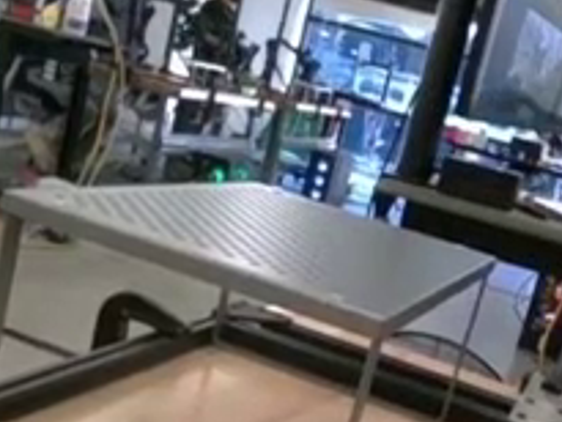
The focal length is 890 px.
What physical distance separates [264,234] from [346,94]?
4.093 metres

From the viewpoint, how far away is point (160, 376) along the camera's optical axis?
2.344ft

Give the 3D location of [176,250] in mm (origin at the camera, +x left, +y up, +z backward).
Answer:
(53, -22, -481)

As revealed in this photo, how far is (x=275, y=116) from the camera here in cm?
465.2

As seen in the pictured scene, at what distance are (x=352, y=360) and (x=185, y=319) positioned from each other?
0.567ft

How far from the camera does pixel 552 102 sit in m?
1.502

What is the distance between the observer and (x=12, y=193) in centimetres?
52.5

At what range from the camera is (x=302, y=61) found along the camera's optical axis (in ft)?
15.171

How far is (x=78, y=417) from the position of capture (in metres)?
0.610

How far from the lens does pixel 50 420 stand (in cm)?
59.8

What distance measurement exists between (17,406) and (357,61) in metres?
4.167

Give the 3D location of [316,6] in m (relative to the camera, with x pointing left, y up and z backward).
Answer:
(-0.204, 1.046, -4.747)

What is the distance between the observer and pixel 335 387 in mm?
779

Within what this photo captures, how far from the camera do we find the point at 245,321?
0.849 meters

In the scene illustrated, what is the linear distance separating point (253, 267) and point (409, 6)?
440.5cm

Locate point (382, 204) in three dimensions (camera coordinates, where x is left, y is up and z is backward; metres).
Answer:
(-0.147, 0.008, -1.266)

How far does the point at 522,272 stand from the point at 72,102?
358.6cm

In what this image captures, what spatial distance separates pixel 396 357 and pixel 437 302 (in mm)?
302
